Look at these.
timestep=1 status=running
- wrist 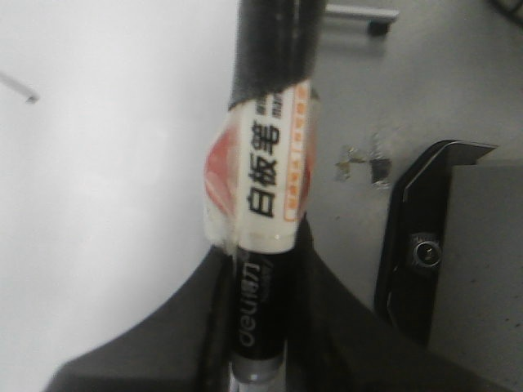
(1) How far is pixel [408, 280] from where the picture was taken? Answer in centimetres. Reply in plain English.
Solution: Pixel [408, 280] sits 85.6 centimeters from the camera.
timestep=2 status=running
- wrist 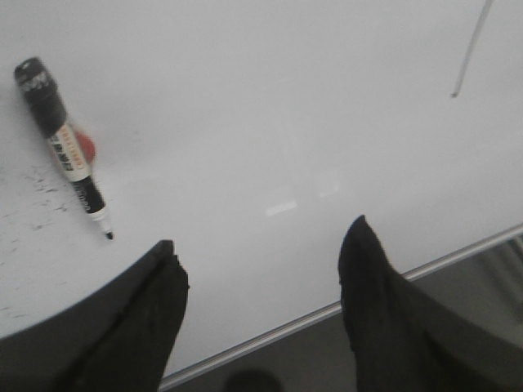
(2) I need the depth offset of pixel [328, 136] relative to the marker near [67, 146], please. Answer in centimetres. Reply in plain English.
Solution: The depth of pixel [328, 136] minus the depth of the marker near [67, 146] comes out to 9.2 centimeters.
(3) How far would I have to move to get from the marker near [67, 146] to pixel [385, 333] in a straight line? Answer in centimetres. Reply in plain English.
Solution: In the real scene, the marker near [67, 146] and pixel [385, 333] are separated by 24.2 centimeters, point to point.
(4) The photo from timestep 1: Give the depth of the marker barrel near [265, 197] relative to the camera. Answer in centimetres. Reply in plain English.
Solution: The marker barrel near [265, 197] lies at roughly 9.9 centimeters from the camera.
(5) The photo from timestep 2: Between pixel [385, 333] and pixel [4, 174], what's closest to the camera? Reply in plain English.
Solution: Weighing pixel [385, 333] against pixel [4, 174] for camera distance, the nearer is pixel [385, 333].
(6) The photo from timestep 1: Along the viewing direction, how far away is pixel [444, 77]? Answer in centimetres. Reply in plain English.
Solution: Pixel [444, 77] sits 102.9 centimeters from the camera.
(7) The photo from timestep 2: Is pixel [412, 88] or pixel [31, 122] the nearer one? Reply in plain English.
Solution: The nearer to the camera, of pixel [412, 88] and pixel [31, 122], is pixel [31, 122].
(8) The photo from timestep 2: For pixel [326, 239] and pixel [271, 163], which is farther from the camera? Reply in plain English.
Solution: Given pixel [326, 239] and pixel [271, 163], the farther one from the lens is pixel [326, 239].
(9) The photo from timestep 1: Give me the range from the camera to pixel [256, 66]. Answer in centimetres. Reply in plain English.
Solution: Measured from the camera, pixel [256, 66] is 9.3 centimeters away.
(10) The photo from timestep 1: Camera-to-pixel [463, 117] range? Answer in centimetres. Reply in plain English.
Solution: Looking through the camera, pixel [463, 117] is about 100.8 centimeters away.
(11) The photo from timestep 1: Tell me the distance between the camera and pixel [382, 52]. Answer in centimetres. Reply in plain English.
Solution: Pixel [382, 52] appears at a camera distance of 106.5 centimeters.
